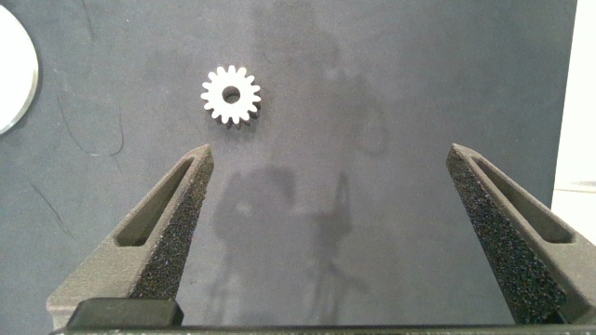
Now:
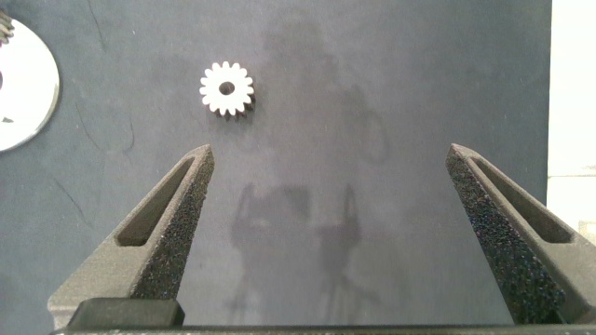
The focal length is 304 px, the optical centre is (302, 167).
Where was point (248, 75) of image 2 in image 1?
[254, 82]
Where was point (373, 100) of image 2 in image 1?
[385, 115]
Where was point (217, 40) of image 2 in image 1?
[221, 37]
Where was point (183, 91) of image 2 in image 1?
[182, 92]
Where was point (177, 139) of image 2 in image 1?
[172, 144]
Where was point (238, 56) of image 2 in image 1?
[244, 57]
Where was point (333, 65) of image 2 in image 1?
[346, 74]
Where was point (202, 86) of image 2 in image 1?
[204, 90]
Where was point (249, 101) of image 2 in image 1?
[254, 110]
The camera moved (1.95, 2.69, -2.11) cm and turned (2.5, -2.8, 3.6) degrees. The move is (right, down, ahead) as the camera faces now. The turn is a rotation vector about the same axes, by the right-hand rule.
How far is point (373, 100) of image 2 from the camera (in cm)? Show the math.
Same point in image 1: (385, 115)
Lens distortion: small
With the camera's turn undone = (385, 115) rotated by (-2.5, 2.8, -3.6) degrees = (397, 122)
Disparity in x = 397 - 373 = 24 px
Pixels from centre = 397 - 302 = 95 px
Depth = (focal length · move right - pixels from centre · move ahead) / disparity = (304 · 1.95 - 95 · (-2.11)) / 24 = (592.8 - (-200.45)) / 24 = 793.25 / 24 = 33.1 cm
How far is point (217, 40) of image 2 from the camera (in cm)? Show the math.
Same point in image 1: (221, 37)
Lens distortion: small
With the camera's turn undone = (221, 37) rotated by (-2.5, 2.8, -3.6) degrees = (231, 59)
Disparity in y = 59 - 40 = 19 px
Pixels from centre = 59 - 167 = -108 px
Depth = (focal length · move down - pixels from centre · move ahead) / disparity = (304 · 2.69 - (-108) · (-2.11)) / 19 = (817.76 - 227.88) / 19 = 589.88 / 19 = 31.0 cm
